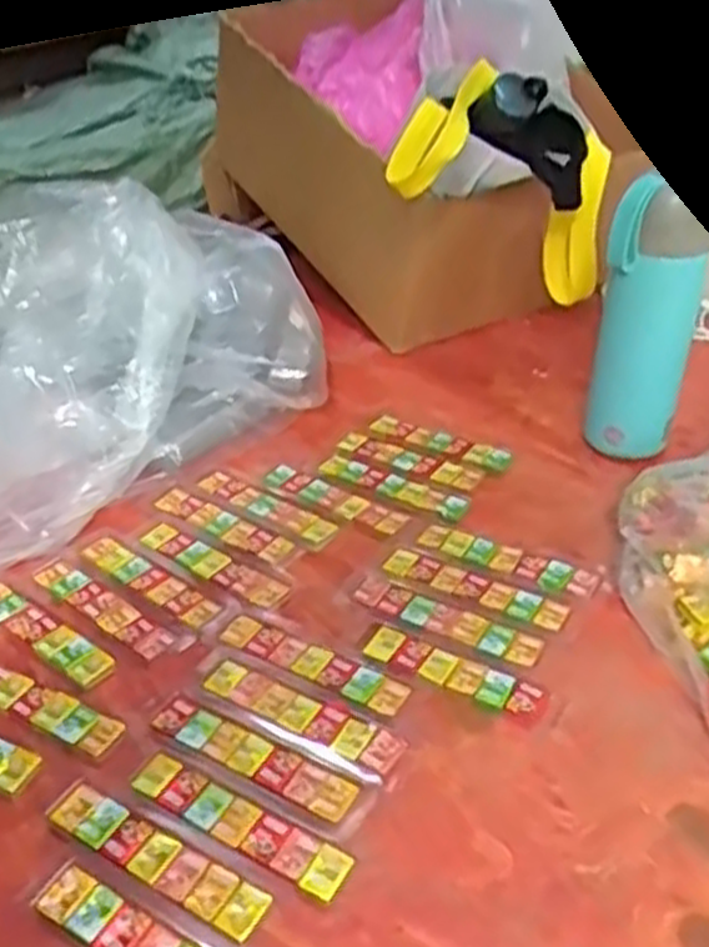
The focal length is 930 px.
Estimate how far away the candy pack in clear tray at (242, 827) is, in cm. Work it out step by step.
Endpoints: (144, 765), (343, 883)
Real size ≈ 11.5 cm
Size in pixels = √((343 − 144)² + (883 − 765)²) = 231 px
Distance from the camera = focal length × real size ÷ size in pixels = 930 × 11.5 ÷ 231 = 46.3 cm
